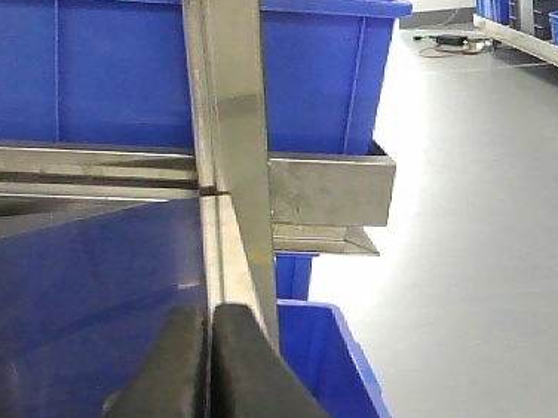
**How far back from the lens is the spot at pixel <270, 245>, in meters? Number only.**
0.671

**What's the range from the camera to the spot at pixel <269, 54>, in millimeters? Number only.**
703

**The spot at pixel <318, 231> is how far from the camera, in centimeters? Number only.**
76.2

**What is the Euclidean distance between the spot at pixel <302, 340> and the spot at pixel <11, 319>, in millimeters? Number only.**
872

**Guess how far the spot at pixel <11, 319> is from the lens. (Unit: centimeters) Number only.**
46.1

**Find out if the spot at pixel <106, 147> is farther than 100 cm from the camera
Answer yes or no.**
no

